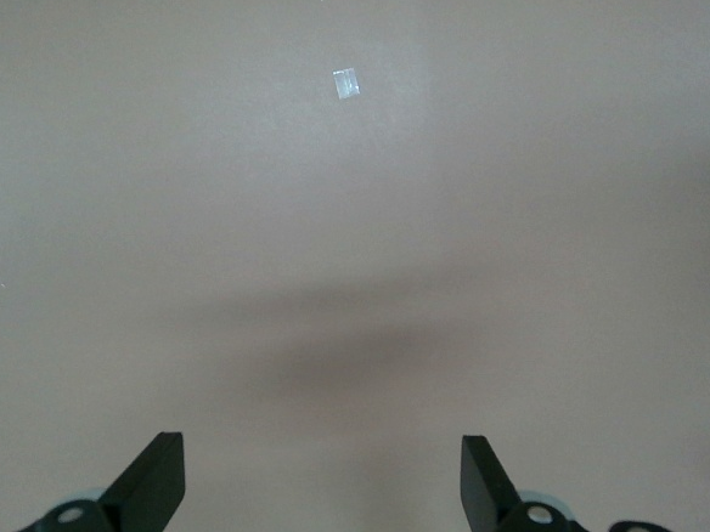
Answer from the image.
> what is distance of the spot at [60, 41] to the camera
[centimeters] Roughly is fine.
51 centimeters
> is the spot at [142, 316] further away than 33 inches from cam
no
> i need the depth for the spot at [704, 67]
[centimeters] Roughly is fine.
54 centimeters
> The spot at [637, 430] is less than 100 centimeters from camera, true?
yes
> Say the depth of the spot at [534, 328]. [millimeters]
600 millimeters
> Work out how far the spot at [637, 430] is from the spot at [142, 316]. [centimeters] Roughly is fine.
67 centimeters
